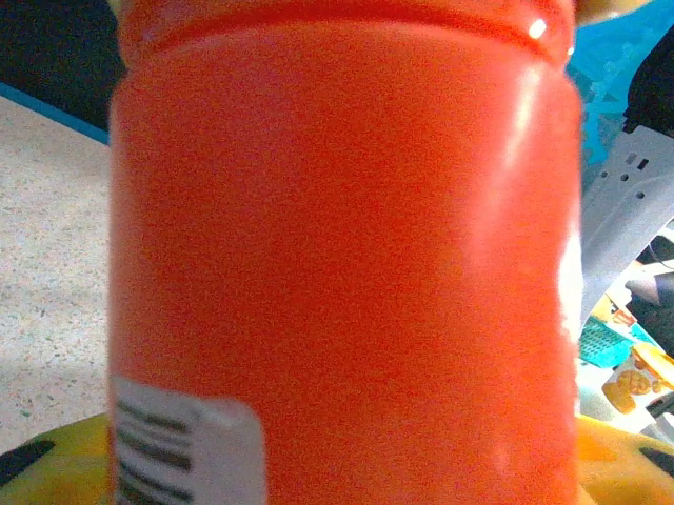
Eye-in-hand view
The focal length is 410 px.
Relative to the camera, the spot at pixel 559,178 sits at a depth of 0.057m.
Relative to the camera, the spot at pixel 82,275 sits at a depth of 0.357m.
Relative to the camera, the spot at pixel 248,163 sits at a depth of 0.048m.
Relative to the camera, the spot at pixel 16,146 sits at a depth of 0.455m.
Relative to the camera, the spot at pixel 90,388 sits at a depth of 0.282m.
